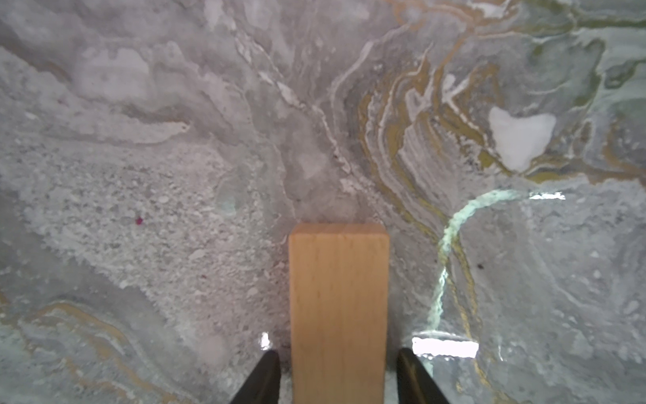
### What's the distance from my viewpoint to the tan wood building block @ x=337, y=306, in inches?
Roughly 3.1 inches

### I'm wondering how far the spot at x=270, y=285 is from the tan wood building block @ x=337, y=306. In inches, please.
Roughly 1.1 inches

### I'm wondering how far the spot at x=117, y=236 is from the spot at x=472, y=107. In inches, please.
Roughly 4.9 inches

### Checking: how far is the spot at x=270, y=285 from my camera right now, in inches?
Roughly 3.7 inches

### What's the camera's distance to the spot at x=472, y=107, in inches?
Roughly 3.2 inches

